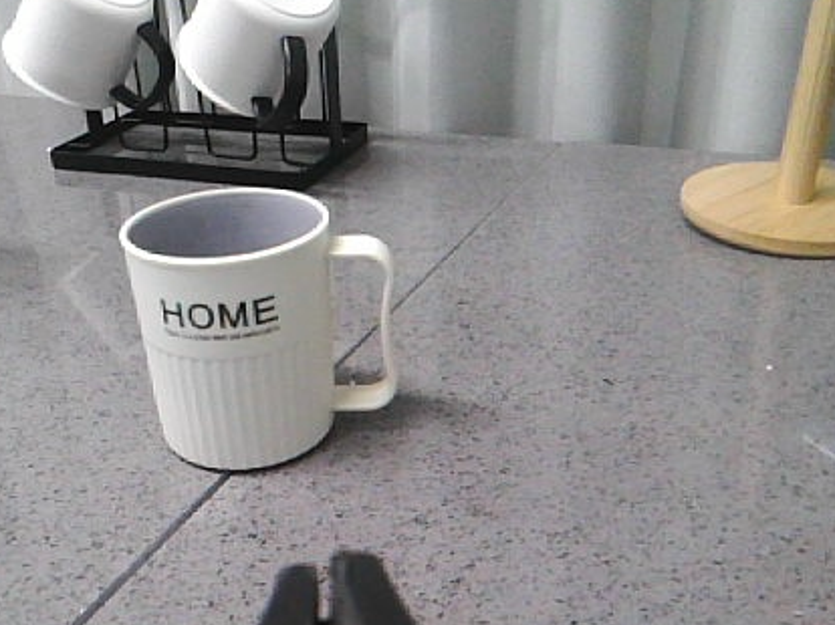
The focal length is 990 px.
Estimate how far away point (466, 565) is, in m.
0.350
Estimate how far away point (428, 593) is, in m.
0.339
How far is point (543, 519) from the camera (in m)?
0.369
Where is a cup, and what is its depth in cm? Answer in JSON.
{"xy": [228, 267], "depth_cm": 35.9}
